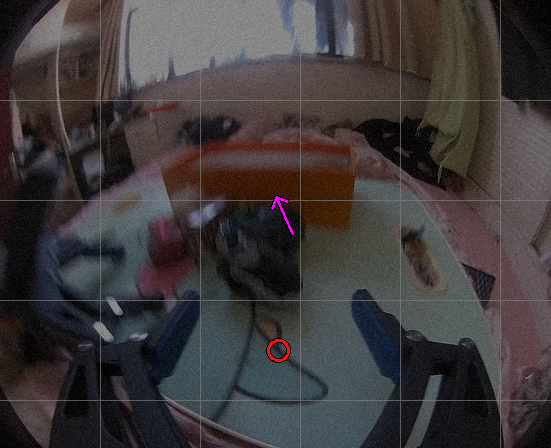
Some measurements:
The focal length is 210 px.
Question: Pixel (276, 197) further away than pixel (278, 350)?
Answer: Yep

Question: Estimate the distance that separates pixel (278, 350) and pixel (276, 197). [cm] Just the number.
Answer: 17.3

